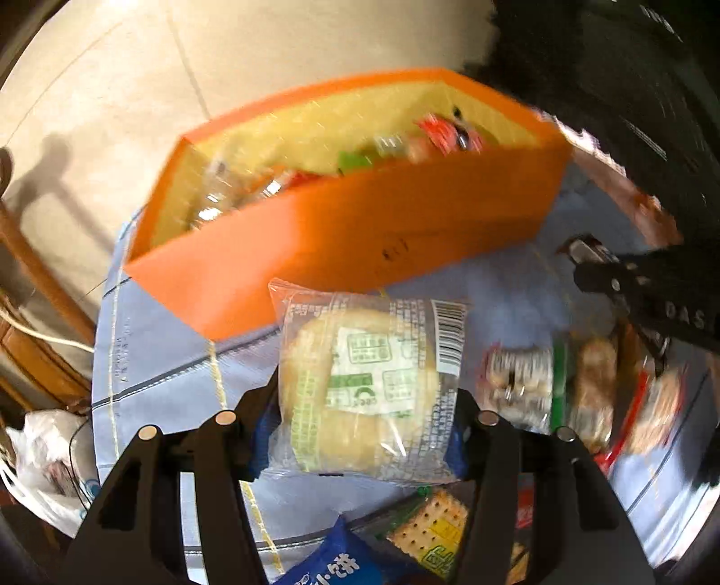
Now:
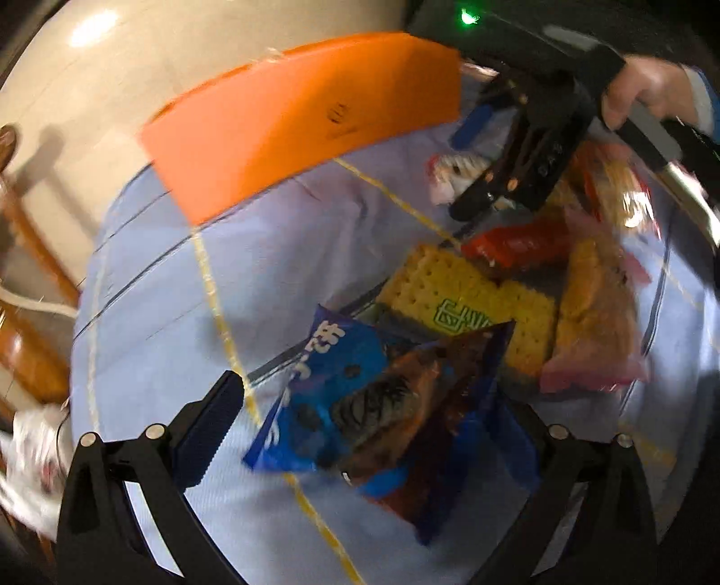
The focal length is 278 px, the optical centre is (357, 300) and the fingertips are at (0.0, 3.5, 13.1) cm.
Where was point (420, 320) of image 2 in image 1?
[413, 556]
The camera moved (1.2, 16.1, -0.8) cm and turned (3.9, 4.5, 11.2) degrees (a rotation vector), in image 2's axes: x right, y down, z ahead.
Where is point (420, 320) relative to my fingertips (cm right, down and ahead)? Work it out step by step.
Match in image 1: (413, 556)
Lens distortion: too large to triangulate
Estimated depth ≈ 14.0 cm
Right of the camera = (x − centre x) × depth / focal length = (420 − 357) × 14.0 / 278 = 3.2 cm
Down from the camera = (y − centre y) × depth / focal length = (320 − 300) × 14.0 / 278 = 1.0 cm
Offset = (right, down, depth) − fingertips = (3.2, 1.0, 14.0) − (0.0, 3.5, 13.1) = (3.2, -2.5, 0.9) cm
Between the fingers? no
